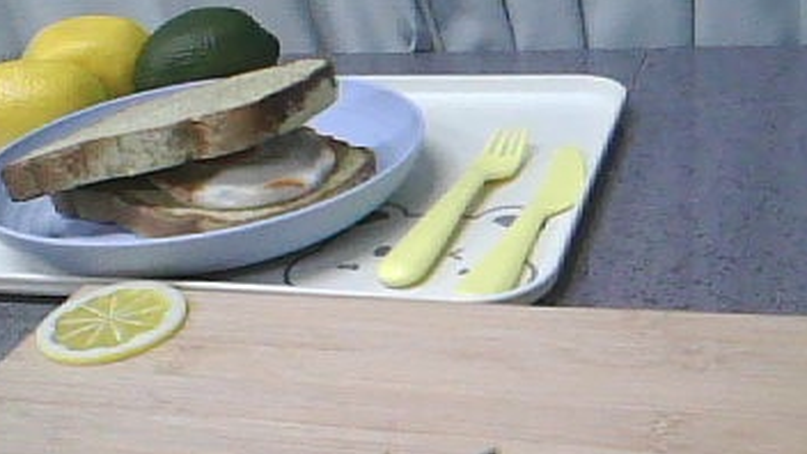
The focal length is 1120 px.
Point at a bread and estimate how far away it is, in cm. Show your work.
Location: (214, 118)
Edge pixels: (4, 167), (336, 89)
Size in the image = √((336 − 4)² + (167 − 89)²) = 341 px
True size ≈ 16.2 cm
Distance from the camera = focal length × true size ÷ size in the image = 1120 × 16.2 ÷ 341 = 53.2 cm
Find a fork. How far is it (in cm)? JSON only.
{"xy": [413, 255], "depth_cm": 48.4}
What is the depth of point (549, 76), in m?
0.65
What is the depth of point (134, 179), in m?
0.52
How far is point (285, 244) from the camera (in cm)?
49.0
